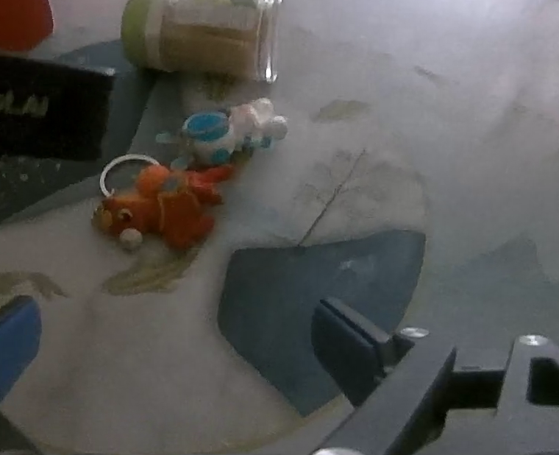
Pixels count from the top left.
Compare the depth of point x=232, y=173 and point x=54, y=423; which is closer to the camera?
point x=54, y=423

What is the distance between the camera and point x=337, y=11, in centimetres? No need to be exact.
34 centimetres

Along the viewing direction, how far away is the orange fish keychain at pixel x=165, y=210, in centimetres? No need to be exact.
22 centimetres

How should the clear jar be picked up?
Grip it gently around its sides, since it is lying down and could roll.

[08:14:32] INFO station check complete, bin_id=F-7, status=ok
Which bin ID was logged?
F-7

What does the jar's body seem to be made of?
It seems to be made of clear glass or plastic.

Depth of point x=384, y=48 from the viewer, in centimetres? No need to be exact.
31 centimetres

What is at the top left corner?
It is part of a red object, mostly cut off by the edge of the photo.

